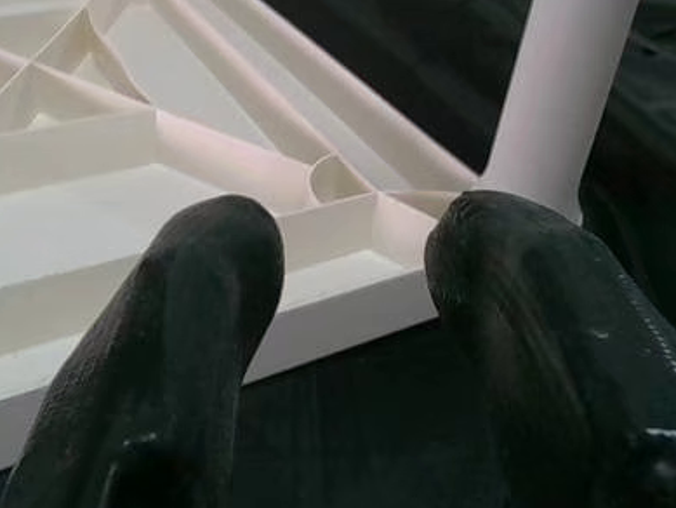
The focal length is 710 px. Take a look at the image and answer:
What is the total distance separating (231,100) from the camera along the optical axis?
16.11 inches

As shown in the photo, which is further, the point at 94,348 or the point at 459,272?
the point at 459,272

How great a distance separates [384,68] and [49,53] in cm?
21.1

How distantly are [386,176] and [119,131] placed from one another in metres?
0.14

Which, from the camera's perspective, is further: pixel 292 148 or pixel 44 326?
pixel 292 148

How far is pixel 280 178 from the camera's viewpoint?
33.6 centimetres

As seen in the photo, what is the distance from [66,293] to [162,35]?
0.27 m

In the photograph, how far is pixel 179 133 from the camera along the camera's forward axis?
14.05 inches

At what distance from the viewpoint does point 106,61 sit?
41.3 centimetres

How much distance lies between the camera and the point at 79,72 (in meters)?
0.41

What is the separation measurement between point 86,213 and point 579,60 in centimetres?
22.1

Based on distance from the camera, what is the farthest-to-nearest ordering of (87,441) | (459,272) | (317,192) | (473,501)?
(317,192)
(473,501)
(459,272)
(87,441)

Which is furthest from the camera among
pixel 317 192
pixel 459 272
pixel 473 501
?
pixel 317 192

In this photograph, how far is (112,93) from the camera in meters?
0.36

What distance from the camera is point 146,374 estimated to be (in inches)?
2.43

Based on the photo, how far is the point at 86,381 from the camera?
0.208 ft

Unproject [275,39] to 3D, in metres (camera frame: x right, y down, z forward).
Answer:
(-0.041, -0.140, 0.448)

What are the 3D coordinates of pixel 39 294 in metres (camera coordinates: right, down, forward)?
(-0.107, 0.015, 0.248)

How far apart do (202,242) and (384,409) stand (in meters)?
0.19

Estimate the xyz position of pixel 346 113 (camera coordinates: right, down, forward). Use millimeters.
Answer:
(5, -79, 391)

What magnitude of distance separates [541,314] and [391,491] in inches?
7.03

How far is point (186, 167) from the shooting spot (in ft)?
1.17

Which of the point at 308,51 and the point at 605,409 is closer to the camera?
the point at 605,409
